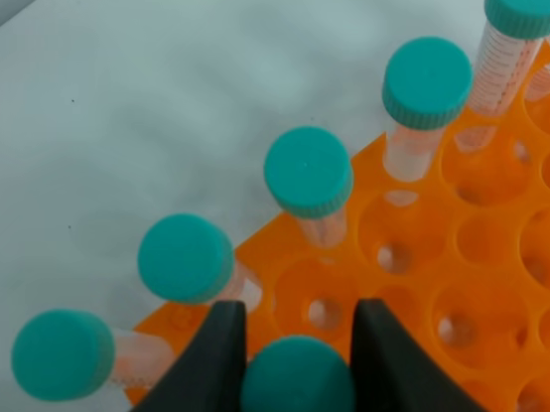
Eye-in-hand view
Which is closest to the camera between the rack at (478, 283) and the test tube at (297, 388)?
That would be the test tube.

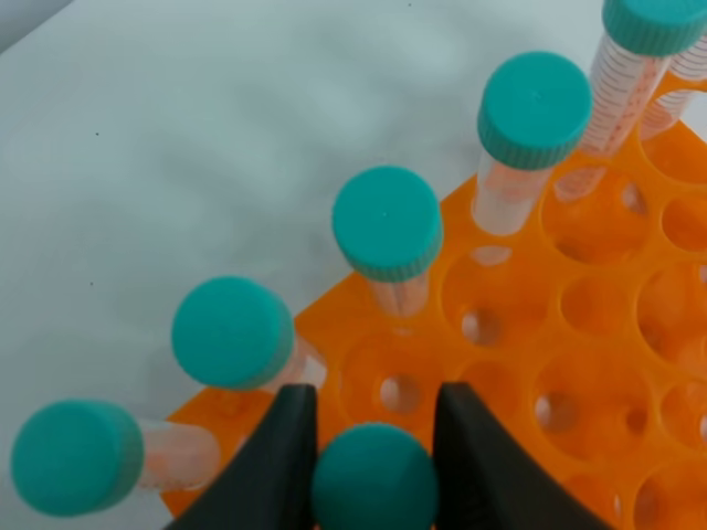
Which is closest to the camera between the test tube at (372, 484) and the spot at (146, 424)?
That would be the test tube at (372, 484).

